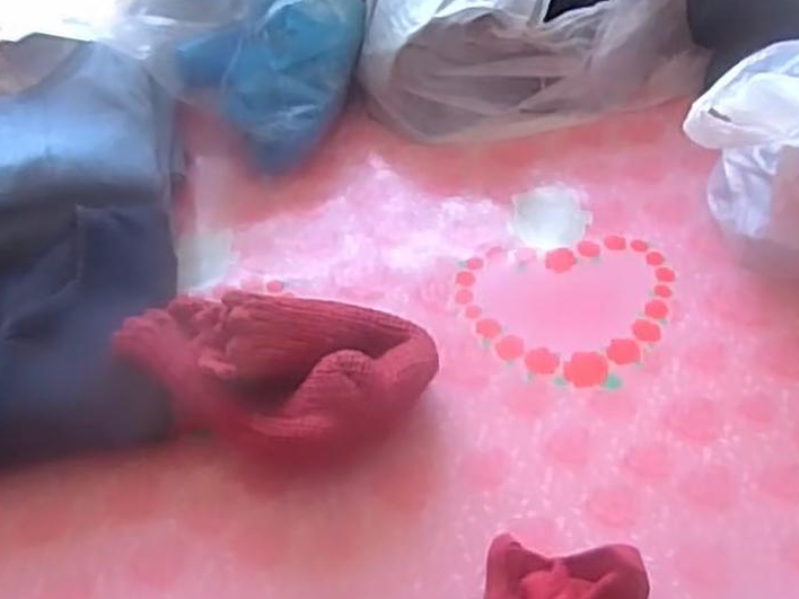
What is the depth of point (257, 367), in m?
0.63
